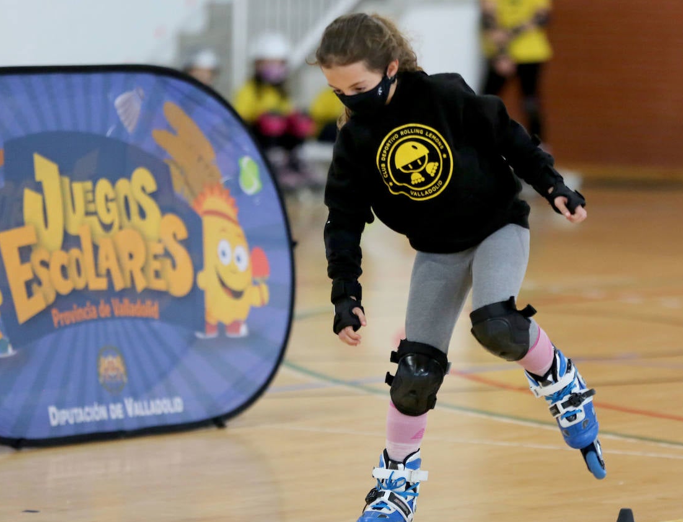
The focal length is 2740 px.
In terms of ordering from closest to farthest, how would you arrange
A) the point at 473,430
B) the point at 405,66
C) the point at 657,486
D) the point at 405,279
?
the point at 405,66 → the point at 657,486 → the point at 473,430 → the point at 405,279

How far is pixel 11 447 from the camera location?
876 centimetres

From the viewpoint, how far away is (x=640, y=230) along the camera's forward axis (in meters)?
21.0

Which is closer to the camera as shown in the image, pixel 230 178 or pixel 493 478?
pixel 493 478

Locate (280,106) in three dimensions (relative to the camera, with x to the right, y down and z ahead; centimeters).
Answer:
(-55, -139, 2471)

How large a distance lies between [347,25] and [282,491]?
6.20ft

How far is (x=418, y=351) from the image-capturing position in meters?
6.51

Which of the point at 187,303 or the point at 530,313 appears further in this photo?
the point at 187,303

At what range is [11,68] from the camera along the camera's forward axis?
29.2 ft

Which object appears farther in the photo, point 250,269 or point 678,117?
point 678,117

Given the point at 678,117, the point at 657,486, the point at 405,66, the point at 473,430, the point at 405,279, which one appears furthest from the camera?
the point at 678,117

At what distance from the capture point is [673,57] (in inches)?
1110

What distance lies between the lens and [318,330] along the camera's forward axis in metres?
12.8

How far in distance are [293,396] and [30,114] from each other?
1.90 meters

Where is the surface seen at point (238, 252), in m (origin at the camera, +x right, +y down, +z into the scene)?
(-0.37, -0.03, 9.76)

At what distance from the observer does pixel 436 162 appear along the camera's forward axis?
644cm

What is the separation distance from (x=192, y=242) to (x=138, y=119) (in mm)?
486

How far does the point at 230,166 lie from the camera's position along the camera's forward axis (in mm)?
9802

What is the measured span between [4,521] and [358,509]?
3.10 feet

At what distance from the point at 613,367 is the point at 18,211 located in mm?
3212

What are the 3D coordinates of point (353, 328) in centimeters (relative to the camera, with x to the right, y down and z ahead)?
(3, 16, 640)

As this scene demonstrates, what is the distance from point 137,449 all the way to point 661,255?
9876 millimetres

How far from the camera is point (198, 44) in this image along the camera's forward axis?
88.1 feet
